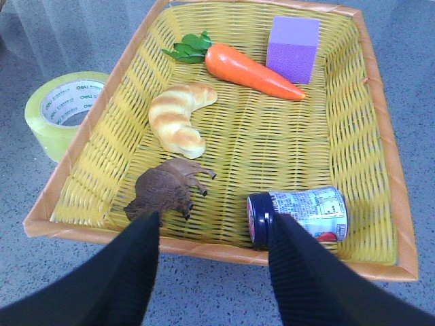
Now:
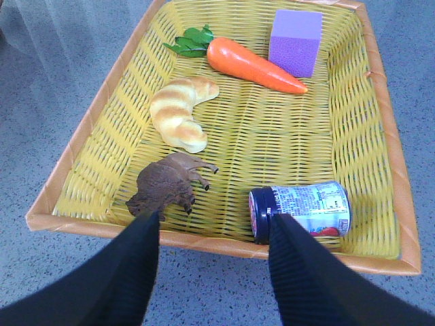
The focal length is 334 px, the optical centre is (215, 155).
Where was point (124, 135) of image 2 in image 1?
[122, 141]
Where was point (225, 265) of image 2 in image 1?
[223, 271]
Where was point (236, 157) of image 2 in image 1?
[234, 163]
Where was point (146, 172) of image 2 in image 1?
[144, 177]
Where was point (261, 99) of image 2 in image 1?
[259, 105]
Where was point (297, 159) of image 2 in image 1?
[295, 165]
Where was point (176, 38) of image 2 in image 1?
[174, 44]
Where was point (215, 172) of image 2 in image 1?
[213, 178]
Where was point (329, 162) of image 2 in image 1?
[327, 168]
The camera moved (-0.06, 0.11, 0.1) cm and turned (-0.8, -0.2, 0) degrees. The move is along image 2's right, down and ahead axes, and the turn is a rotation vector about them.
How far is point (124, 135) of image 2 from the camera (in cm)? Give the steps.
In image 1: (122, 141)
Lens distortion: small
Without the rotation = (122, 141) rotated by (0.8, 0.2, 0) degrees = (123, 136)
Shift in x = 123 - 124 = -1 px, too small to triangulate
Depth ~ 35.6 cm
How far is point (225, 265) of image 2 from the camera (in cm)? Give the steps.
In image 1: (223, 271)
Lens distortion: small
Without the rotation = (223, 271) rotated by (0.8, 0.2, 0) degrees = (224, 266)
Shift in x = 224 - 225 = -1 px, too small to triangulate
Depth ~ 30.9 cm
